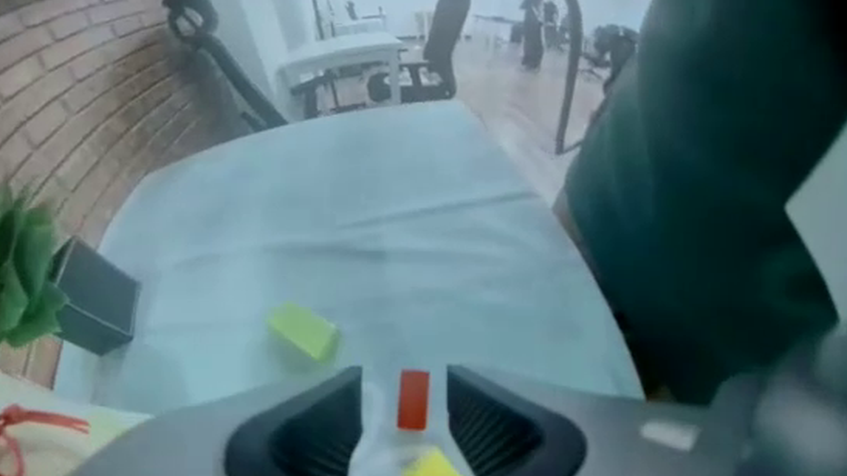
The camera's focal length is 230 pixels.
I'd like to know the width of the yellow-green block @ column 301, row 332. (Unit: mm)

33 mm

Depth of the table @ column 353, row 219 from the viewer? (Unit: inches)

10.5 in

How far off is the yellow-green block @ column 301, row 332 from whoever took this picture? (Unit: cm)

18.2 cm

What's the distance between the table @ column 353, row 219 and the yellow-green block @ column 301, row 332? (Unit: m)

0.139 m

